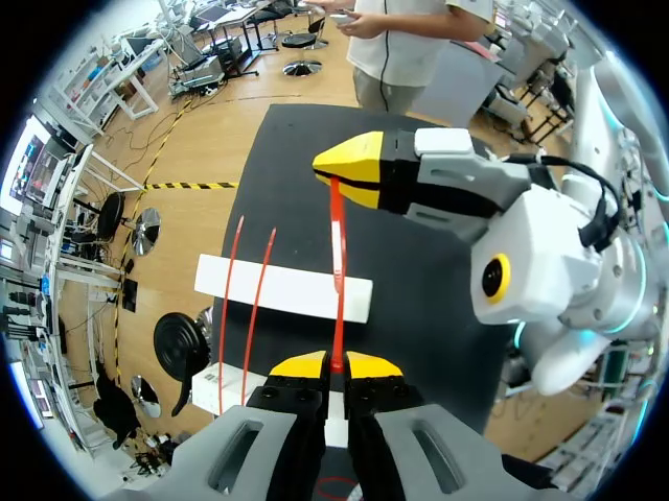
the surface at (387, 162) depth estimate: 109 mm
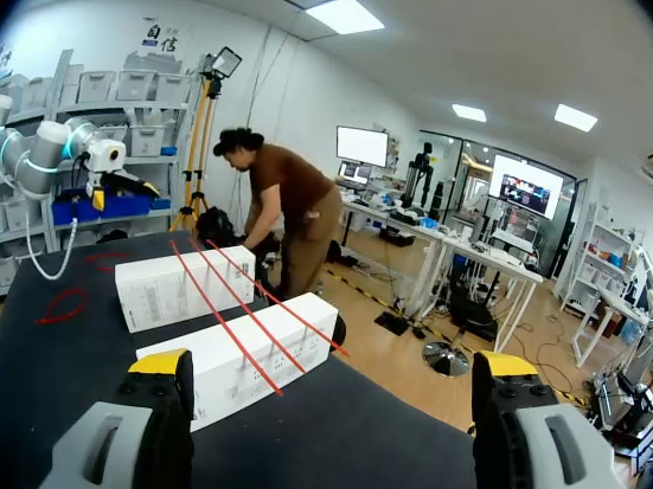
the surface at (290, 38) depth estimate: 2297 mm
